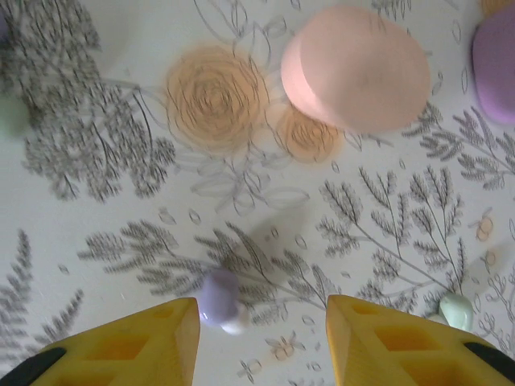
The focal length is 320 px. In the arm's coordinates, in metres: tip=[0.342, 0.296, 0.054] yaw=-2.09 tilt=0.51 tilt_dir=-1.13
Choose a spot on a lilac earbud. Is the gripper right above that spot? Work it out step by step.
Lilac earbud: pixel (219, 300)
Where the gripper would land: (234, 277)
Offset right in the image: about -0.007 m
Offset up in the image: about -0.008 m
Image right, in the arm's axes = (cos(yaw), sin(yaw)) = (cos(-2.09), sin(-2.09)) = (-0.496, -0.868)
Image up, in the arm's axes = (-sin(yaw), cos(yaw)) = (0.868, -0.496)
Move = offset right * image right + offset up * image up = -0.007 * (-0.496, -0.868) + (-0.008) * (0.868, -0.496) = (-0.003, 0.010) m
Target = tip + move = (0.342, 0.296) + (-0.003, 0.010) = (0.339, 0.306) m
Distance to move = sqrt((-0.003)^2 + 0.010^2) = 0.010 m
Lined up (within 0.02 m)? 0.010 < 0.02, so yes
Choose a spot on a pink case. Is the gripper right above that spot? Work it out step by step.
Pink case: pixel (353, 68)
Where the gripper would land: (234, 277)
Offset right in the image: about 0.039 m
Offset up in the image: about 0.079 m
Image right, in the arm's axes = (cos(yaw), sin(yaw)) = (cos(-2.09), sin(-2.09)) = (-0.496, -0.868)
Image up, in the arm's axes = (-sin(yaw), cos(yaw)) = (0.868, -0.496)
Move = offset right * image right + offset up * image up = 0.039 * (-0.496, -0.868) + 0.079 * (0.868, -0.496) = (0.049, -0.073) m
Target = tip + move = (0.342, 0.296) + (0.049, -0.073) = (0.391, 0.223) m
Distance to move = sqrt(0.049^2 + (-0.073)^2) = 0.088 m
Lined up (within 0.02 m)? 0.088 >= 0.02, so no
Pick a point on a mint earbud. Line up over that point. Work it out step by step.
Mint earbud: pixel (456, 311)
Where the gripper would land: (234, 277)
Offset right in the image: about 0.111 m
Offset up in the image: about -0.027 m
Image right, in the arm's axes = (cos(yaw), sin(yaw)) = (cos(-2.09), sin(-2.09)) = (-0.496, -0.868)
Image up, in the arm's axes = (-sin(yaw), cos(yaw)) = (0.868, -0.496)
Move = offset right * image right + offset up * image up = 0.111 * (-0.496, -0.868) + (-0.027) * (0.868, -0.496) = (-0.078, -0.083) m
Target = tip + move = (0.342, 0.296) + (-0.078, -0.083) = (0.264, 0.213) m
Distance to move = sqrt((-0.078)^2 + (-0.083)^2) = 0.114 m
Lined up before the move (within 0.02 m)? 0.114 >= 0.02, so no
